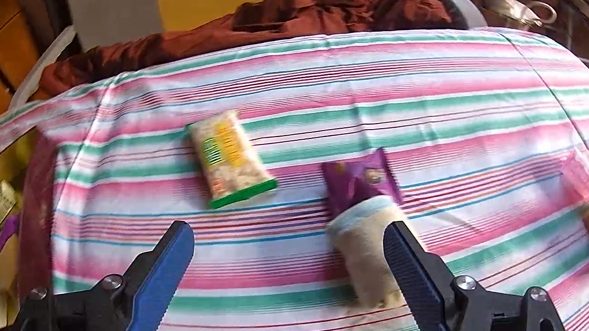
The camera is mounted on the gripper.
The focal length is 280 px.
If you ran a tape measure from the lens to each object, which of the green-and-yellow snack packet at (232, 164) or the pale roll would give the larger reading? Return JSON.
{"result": "the green-and-yellow snack packet"}
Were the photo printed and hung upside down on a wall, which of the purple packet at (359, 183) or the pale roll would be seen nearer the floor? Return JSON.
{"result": "the purple packet"}
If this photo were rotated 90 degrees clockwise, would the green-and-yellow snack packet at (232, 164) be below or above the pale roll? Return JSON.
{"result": "above"}
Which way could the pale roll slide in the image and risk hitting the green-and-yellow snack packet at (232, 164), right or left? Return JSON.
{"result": "left"}
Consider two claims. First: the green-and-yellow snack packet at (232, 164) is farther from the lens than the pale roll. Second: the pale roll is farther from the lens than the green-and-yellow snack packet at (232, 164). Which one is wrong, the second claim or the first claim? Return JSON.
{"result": "the second claim"}
